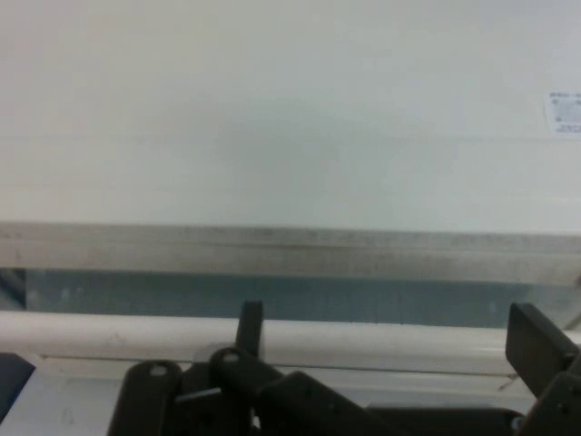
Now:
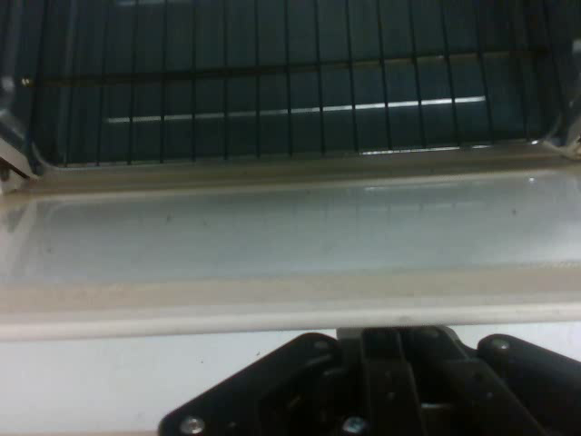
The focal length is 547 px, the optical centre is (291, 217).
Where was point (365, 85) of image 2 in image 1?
[339, 308]
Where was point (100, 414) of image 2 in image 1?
out of view
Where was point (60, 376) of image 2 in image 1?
out of view
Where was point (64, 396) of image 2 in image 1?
out of view
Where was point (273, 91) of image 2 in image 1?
[269, 304]
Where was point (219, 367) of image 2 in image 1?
out of view
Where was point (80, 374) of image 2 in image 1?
out of view
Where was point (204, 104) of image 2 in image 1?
[215, 310]
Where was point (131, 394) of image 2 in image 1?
out of view
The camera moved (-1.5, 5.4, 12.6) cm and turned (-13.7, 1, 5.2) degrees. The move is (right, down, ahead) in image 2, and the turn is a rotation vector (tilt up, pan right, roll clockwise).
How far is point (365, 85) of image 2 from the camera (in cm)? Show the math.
Match in image 1: (339, 308)
Lens distortion: small
Corrected for the turn = (339, 308) rotated by (13.7, -1, -5.2) degrees = (331, 172)
Disparity in y = 172 - 85 = 87 px
Pixels from centre = 172 - 217 = -45 px
Depth = (focal length × move down - pixels from centre × move ahead) / disparity = (547 × 5.4 - (-45) × 12.6) / 87 = (2953.8 - (-567)) / 87 = 3520.8 / 87 = 40.5 cm
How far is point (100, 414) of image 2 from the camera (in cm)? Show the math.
Match in image 1: out of view, so can't triangulate
Depth by eye ≈ 38.3 cm
